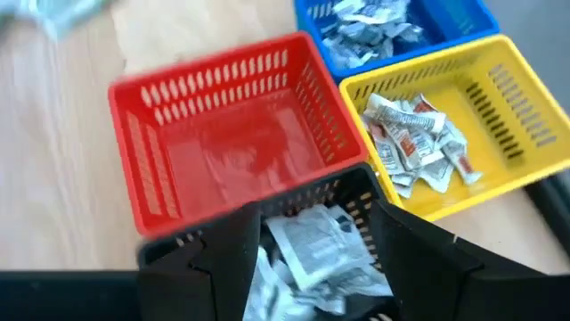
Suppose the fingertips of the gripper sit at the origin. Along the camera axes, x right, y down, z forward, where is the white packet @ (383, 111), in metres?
(0.069, -0.061, 0.126)
